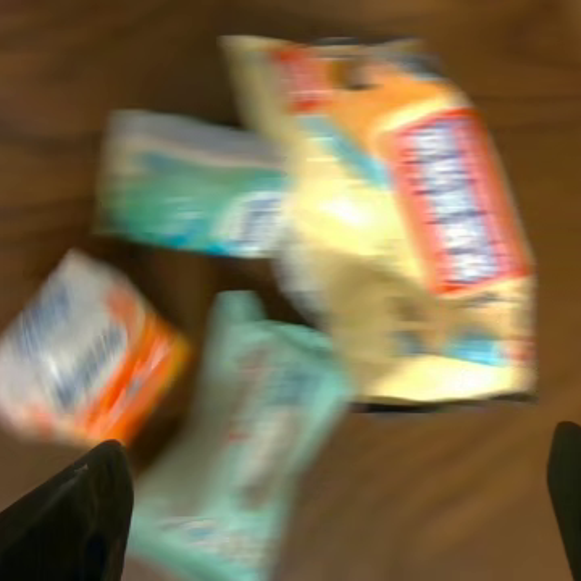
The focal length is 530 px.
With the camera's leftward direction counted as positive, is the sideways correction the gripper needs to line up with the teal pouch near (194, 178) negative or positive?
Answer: positive
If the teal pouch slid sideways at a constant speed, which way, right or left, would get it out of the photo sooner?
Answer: left
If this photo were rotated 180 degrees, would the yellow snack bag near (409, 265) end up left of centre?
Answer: yes
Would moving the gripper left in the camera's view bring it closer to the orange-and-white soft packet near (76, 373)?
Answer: yes
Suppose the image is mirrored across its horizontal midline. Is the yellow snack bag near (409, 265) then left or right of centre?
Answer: right
